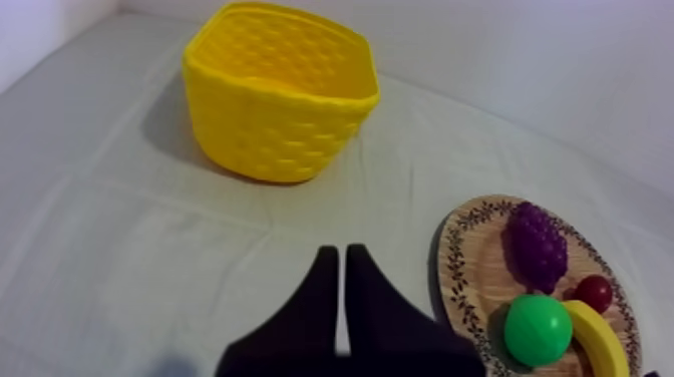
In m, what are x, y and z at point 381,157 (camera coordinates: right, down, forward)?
(0.058, -0.044, 0.498)

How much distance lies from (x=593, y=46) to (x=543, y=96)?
14.7 centimetres

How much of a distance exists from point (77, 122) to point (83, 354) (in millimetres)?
279

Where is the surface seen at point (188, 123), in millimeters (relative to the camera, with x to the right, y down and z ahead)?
(-175, -80, 430)

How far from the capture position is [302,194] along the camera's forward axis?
1.358ft

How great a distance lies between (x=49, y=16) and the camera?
0.411 m

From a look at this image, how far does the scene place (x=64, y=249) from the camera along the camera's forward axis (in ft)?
0.902

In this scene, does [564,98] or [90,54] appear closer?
[90,54]

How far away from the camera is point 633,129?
2.189ft

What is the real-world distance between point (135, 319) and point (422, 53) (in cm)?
58.1

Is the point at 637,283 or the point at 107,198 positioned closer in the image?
the point at 107,198

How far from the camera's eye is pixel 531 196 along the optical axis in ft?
1.763

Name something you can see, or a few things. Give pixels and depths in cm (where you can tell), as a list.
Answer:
- pear (536, 329): 29.9 cm
- basket (275, 89)

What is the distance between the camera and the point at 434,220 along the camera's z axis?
17.40 inches

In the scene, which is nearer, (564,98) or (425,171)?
(425,171)

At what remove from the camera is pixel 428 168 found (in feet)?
1.674

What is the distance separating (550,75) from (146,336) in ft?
2.405

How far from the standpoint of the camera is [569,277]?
0.422 m
